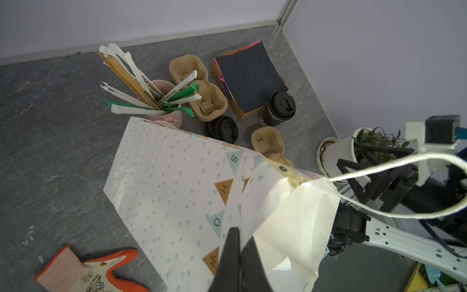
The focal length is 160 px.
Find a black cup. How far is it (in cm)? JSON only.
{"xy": [279, 108], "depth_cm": 47.6}
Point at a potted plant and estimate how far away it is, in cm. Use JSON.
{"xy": [334, 148], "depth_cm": 52.5}
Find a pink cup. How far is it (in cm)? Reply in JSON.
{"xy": [159, 83], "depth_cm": 41.6}
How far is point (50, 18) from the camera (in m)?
0.423
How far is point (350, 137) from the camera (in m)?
0.479
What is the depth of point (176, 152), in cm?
17.4
